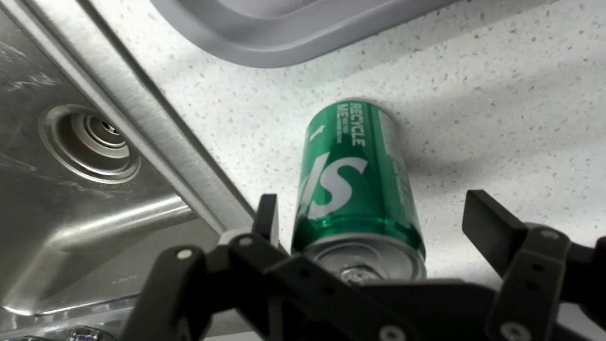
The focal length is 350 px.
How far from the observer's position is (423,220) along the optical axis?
26.5 cm

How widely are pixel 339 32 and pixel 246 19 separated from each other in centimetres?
4.8

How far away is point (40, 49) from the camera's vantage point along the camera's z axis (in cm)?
20.1

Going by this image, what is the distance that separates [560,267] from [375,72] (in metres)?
0.133

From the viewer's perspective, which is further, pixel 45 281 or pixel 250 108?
pixel 45 281

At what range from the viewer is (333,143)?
17.0 centimetres

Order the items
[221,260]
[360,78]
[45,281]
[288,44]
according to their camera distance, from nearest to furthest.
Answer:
[221,260] → [288,44] → [360,78] → [45,281]

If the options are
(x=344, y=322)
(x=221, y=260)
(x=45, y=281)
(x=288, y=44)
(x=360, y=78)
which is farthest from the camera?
(x=45, y=281)

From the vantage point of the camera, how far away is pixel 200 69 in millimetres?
199

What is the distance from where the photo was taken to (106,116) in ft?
0.746

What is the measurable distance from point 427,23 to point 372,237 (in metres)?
0.115

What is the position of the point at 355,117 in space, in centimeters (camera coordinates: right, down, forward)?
(2.6, -2.6, 18.3)

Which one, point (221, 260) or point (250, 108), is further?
point (250, 108)

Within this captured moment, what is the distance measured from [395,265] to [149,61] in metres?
0.171

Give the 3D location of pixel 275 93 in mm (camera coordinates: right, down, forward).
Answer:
(-18, -44, 205)

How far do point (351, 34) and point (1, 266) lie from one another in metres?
0.532

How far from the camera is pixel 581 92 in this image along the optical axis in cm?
19.1

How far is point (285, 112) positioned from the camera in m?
0.213

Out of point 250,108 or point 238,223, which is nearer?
point 250,108

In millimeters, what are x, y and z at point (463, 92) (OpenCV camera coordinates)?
(89, -42, 196)

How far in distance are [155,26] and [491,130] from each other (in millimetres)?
202

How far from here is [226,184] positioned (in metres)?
0.257

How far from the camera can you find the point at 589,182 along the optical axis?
0.756 ft
